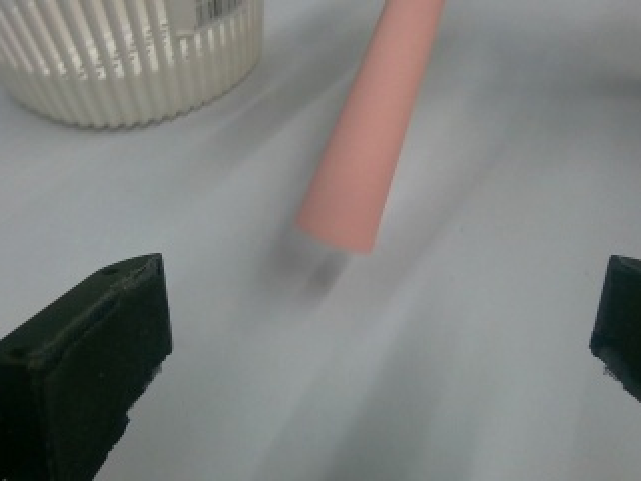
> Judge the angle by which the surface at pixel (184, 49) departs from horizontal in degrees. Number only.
85
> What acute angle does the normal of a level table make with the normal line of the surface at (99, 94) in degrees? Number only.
85
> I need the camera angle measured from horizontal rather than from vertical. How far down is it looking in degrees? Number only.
51
